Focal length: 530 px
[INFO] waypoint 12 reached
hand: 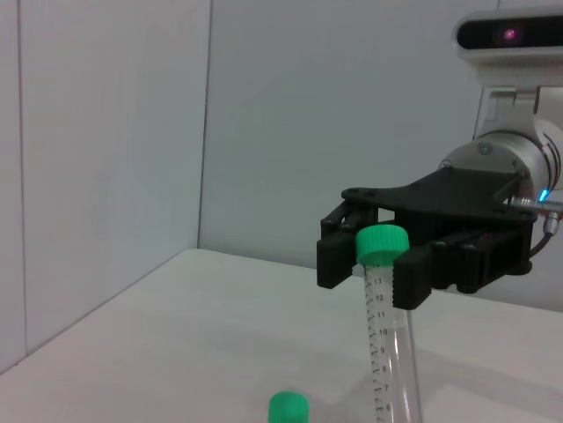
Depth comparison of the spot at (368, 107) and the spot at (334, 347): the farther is the spot at (368, 107).
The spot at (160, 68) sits 24.8 inches from the camera.
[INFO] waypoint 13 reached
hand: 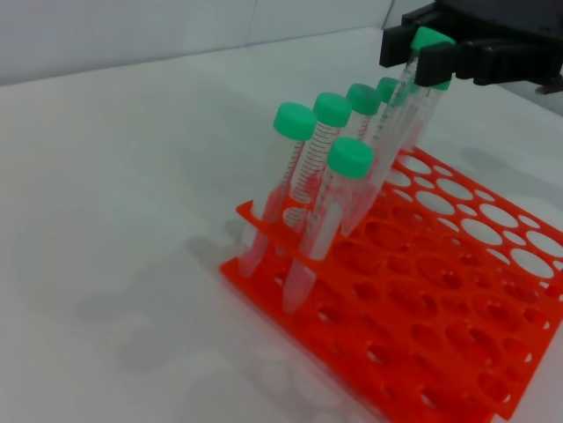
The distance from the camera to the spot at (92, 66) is 19.6 inches.
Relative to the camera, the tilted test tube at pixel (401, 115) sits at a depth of 12.0 inches.
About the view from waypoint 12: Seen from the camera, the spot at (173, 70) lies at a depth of 26.0 inches.
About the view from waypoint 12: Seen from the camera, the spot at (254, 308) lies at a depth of 25.1 inches.
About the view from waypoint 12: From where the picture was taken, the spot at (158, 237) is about 27.6 inches away.
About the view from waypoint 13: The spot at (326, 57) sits 28.4 inches from the camera.
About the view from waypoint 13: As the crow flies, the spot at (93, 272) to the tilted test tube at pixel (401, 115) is 7.6 inches.
